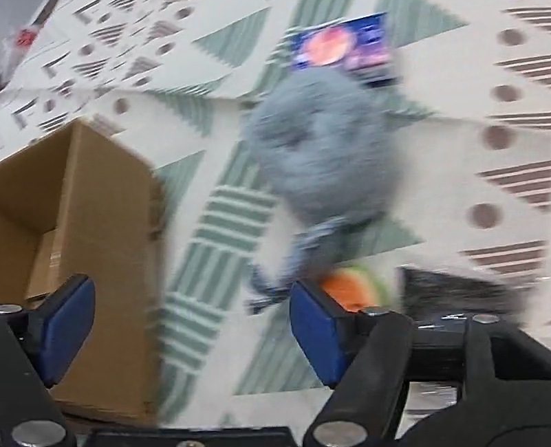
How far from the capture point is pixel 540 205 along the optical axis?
255 mm

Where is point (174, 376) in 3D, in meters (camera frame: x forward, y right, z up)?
(0.307, -0.060, -0.097)

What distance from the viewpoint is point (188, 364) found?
30.6 centimetres

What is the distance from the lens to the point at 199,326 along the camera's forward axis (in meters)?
0.316

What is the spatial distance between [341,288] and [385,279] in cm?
3.5

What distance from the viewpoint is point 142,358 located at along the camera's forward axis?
0.294m

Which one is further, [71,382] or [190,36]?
[190,36]

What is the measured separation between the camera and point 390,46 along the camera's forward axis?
1.086 ft

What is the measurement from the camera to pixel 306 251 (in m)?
0.246

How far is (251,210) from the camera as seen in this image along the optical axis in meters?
0.337

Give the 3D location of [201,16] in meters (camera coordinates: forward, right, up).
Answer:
(0.452, -0.066, 0.195)

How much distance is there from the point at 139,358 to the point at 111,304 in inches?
1.48

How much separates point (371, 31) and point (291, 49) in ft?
0.271

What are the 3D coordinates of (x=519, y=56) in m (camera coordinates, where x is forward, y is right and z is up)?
(0.293, 0.162, 0.101)

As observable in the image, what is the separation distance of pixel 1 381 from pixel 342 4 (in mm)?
377

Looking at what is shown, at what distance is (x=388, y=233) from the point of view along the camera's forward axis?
29.0cm

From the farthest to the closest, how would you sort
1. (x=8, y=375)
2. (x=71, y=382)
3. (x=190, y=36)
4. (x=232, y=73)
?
1. (x=190, y=36)
2. (x=232, y=73)
3. (x=71, y=382)
4. (x=8, y=375)

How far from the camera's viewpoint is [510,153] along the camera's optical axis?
0.880 feet

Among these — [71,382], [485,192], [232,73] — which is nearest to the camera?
[71,382]

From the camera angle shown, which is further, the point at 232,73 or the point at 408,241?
the point at 232,73

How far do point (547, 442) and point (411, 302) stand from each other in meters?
0.186

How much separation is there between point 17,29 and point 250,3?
1.134 m

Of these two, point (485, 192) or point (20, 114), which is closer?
point (485, 192)
